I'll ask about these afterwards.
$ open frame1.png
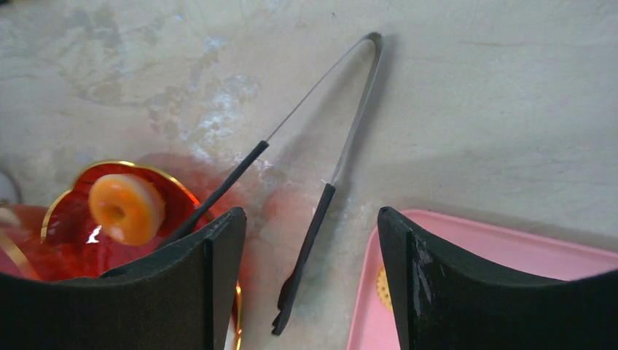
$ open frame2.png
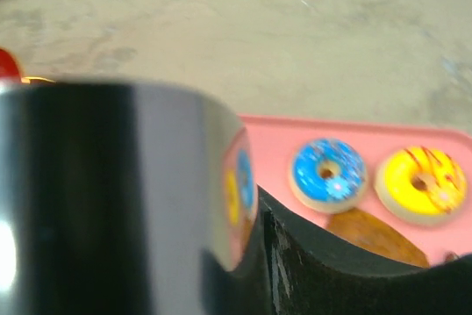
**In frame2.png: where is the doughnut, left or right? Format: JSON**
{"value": "right"}

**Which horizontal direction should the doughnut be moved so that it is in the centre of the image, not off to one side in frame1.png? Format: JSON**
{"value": "right"}

